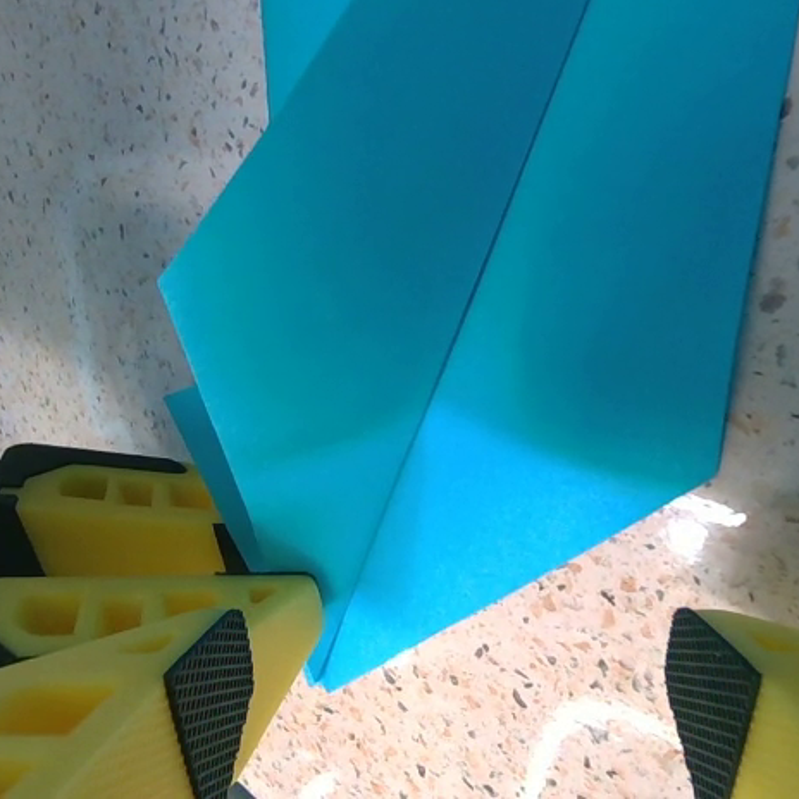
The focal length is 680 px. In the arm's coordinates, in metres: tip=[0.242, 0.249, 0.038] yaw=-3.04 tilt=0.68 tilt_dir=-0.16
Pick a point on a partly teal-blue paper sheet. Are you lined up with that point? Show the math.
Partly teal-blue paper sheet: at (458, 324)
Going straight down, the gripper lands at: (568, 550)
Gap right in the image ≈ -0.020 m
Gap up in the image ≈ 0.038 m
Image right, in the arm's axes = (cos(yaw), sin(yaw)) = (cos(-3.04), sin(-3.04)) = (-0.995, -0.101)
Image up, in the arm's axes = (-sin(yaw), cos(yaw)) = (0.101, -0.995)
Move = gap right × image right + gap up × image up = -0.020 × (-0.995, -0.101) + 0.038 × (0.101, -0.995) = (0.024, -0.036) m
Goal = tip + move = (0.242, 0.249) + (0.024, -0.036) = (0.266, 0.213) m
Distance to move = √(0.024² + (-0.036)²) = 0.043 m
Lined up (within 0.02 m)? 0.043 ≥ 0.02, so no
